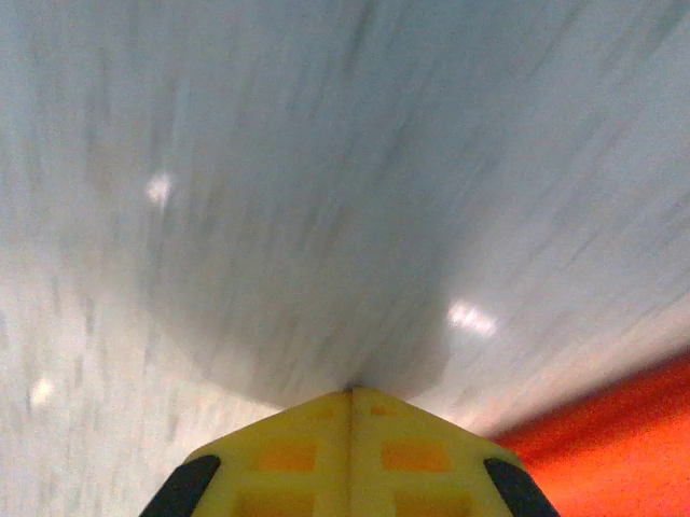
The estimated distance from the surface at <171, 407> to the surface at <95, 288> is 0.034 metres.
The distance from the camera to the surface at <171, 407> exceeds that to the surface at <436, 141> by 0.032 metres.
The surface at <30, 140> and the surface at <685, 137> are 0.099 metres apart.
